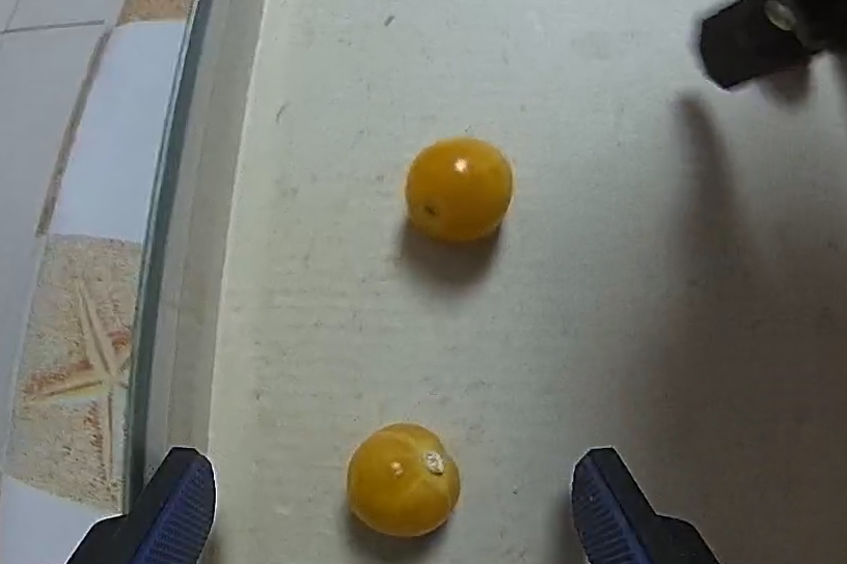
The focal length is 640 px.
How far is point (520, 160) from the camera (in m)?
0.143
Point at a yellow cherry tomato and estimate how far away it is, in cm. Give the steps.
Pixel: (458, 188)
Opposite edges: (405, 189), (512, 189)
Span in pixels = 512 − 405 = 107 px
True span ≈ 2.2 cm
Depth = focal length × true span ÷ span in pixels = 640 × 2.2 ÷ 107 = 13.2 cm
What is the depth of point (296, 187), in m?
0.148
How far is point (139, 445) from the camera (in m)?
0.107
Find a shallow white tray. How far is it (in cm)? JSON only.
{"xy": [787, 290], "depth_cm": 13.1}
